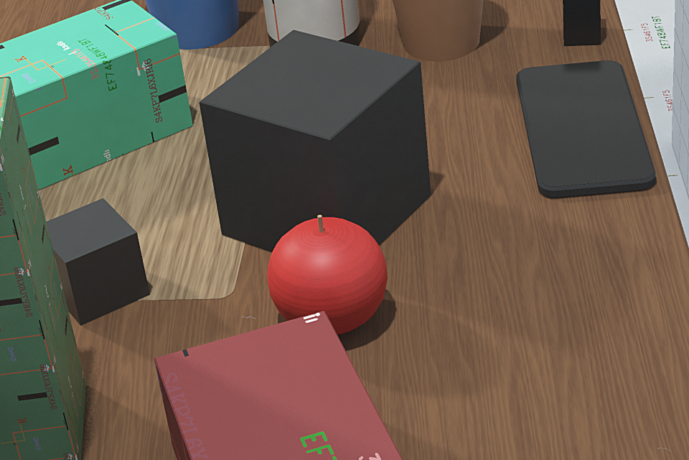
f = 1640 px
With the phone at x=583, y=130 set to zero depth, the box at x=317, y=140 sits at -139mm.
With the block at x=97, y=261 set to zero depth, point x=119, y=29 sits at 152mm.
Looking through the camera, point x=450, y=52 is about 1151mm away.
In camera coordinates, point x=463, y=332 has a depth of 910mm.
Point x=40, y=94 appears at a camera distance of 1036mm.
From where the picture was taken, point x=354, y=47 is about 986mm away.
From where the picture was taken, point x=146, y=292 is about 963mm away.
